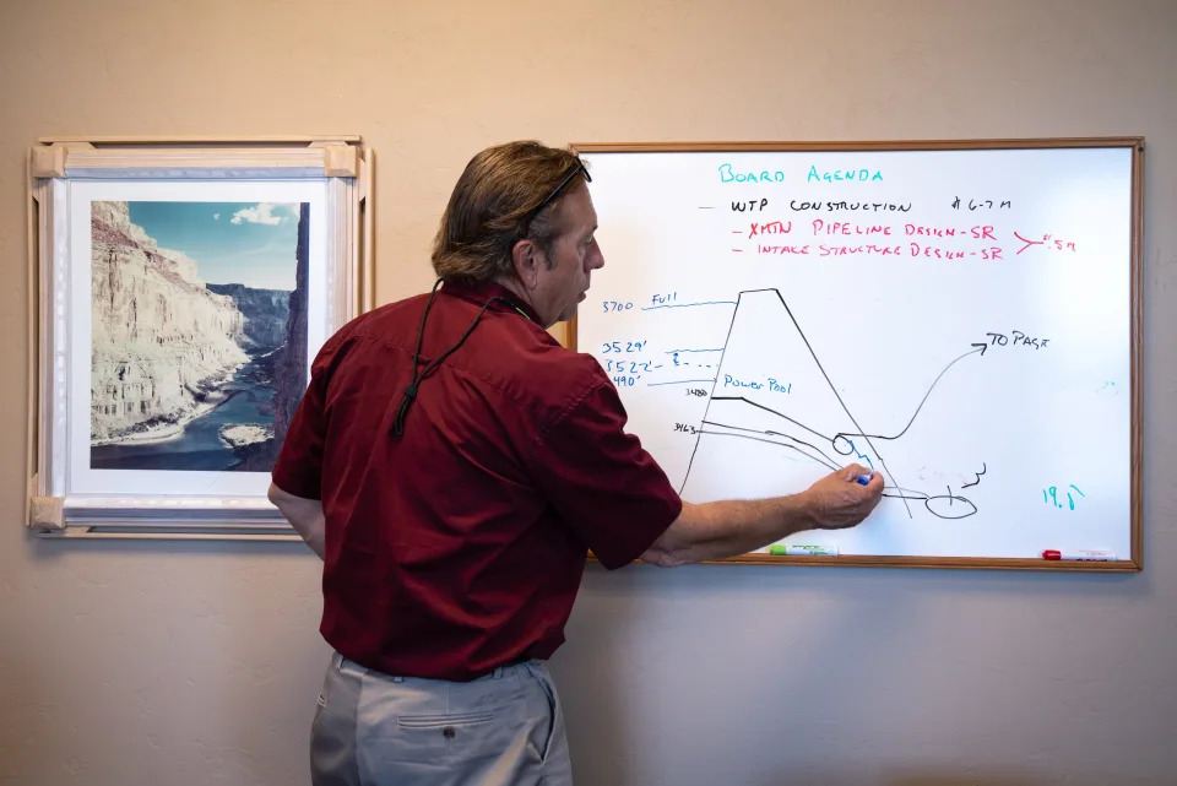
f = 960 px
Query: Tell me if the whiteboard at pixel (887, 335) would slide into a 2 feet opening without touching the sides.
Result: no
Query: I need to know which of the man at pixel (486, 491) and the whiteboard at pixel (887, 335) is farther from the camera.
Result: the whiteboard
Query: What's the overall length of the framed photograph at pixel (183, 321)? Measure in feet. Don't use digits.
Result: three feet
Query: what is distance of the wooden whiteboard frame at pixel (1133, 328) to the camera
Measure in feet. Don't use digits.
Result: six feet
